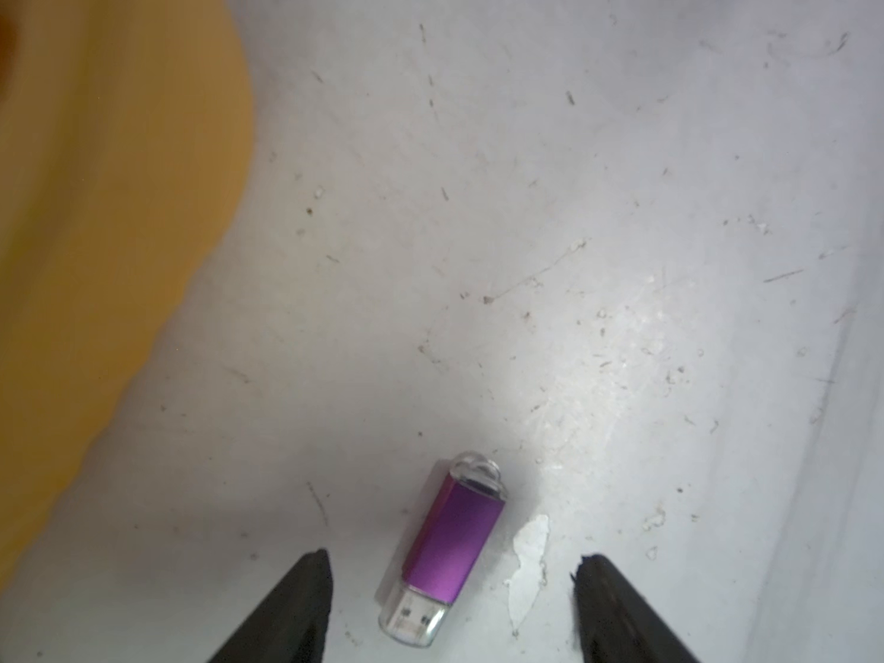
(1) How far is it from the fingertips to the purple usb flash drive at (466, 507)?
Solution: 1.6 cm
